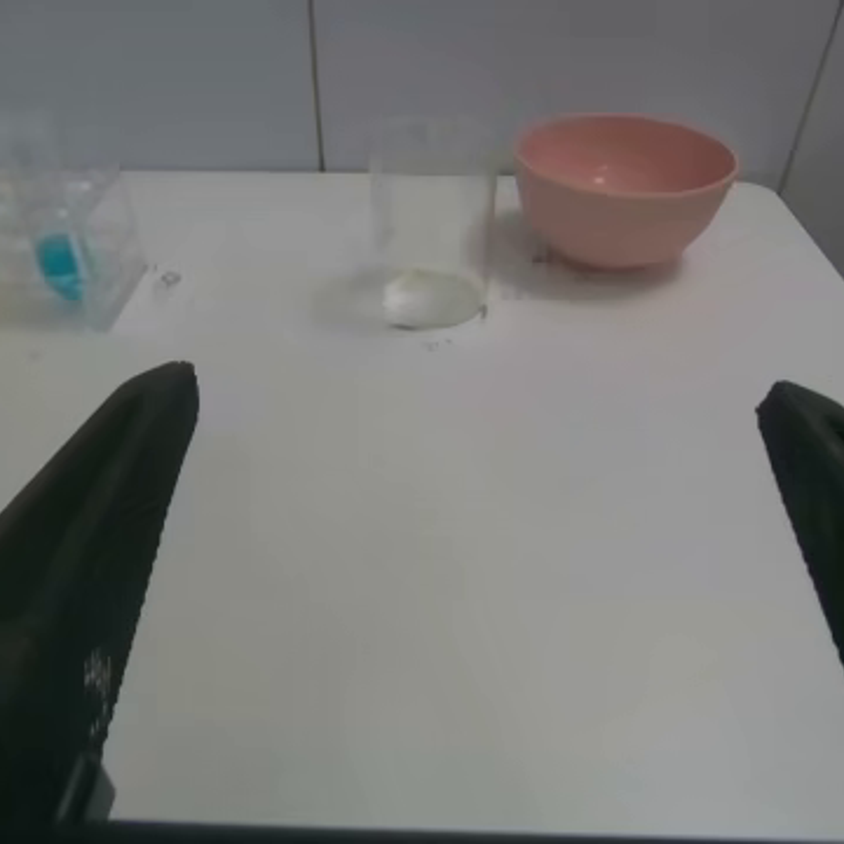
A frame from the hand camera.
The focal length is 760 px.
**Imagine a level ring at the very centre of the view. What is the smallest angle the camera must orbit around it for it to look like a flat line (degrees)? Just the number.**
40

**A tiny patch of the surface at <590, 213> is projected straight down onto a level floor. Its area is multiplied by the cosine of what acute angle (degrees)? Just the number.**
70

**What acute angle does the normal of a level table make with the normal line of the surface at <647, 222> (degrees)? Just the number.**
72

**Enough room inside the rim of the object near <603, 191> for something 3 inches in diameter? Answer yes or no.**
Yes.

